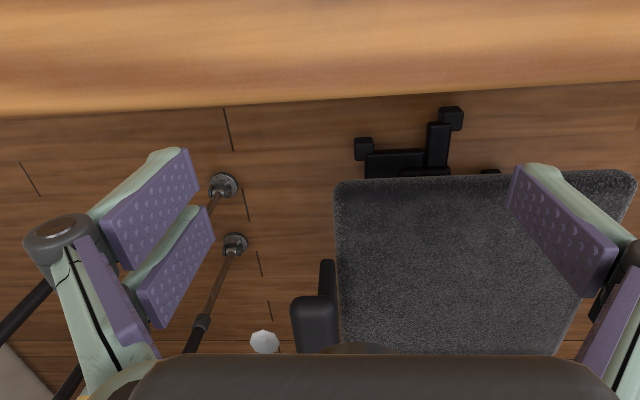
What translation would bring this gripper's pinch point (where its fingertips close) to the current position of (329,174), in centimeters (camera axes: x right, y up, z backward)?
(2.0, 8.1, -96.9)

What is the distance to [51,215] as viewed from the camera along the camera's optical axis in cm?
125.9

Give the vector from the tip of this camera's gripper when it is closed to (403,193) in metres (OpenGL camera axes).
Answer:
(0.133, 0.008, -0.446)

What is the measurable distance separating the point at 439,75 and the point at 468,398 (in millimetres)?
236

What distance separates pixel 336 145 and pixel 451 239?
528 mm

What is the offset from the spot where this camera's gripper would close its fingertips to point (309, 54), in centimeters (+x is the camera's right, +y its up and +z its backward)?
(-1.9, 9.3, -8.8)

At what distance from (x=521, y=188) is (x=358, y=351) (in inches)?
4.58

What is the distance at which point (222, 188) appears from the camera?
1.11 metres

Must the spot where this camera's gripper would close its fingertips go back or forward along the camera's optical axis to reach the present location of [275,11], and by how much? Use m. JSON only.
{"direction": "forward", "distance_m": 0.076}

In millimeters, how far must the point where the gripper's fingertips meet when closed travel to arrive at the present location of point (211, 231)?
62

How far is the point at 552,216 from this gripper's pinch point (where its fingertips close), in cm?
6.7

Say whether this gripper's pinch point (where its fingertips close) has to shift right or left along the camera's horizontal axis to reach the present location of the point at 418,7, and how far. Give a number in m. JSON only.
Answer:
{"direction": "right", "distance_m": 0.048}

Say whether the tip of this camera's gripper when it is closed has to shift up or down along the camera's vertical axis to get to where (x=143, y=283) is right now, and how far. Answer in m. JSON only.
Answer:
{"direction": "down", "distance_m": 0.029}

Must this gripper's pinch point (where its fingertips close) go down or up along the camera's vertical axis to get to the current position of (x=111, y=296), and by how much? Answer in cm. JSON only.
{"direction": "down", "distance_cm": 2.2}

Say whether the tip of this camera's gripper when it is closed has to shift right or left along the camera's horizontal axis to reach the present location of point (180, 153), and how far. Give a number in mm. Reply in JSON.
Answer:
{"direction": "left", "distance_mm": 63}

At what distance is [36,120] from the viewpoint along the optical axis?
1056 mm

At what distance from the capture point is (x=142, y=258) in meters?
0.10

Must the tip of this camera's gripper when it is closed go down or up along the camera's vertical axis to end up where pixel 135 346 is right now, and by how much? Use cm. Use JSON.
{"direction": "down", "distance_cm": 2.9}

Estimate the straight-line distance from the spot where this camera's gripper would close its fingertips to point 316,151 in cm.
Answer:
94.0

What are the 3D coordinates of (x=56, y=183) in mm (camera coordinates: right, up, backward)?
(-935, 59, -1180)
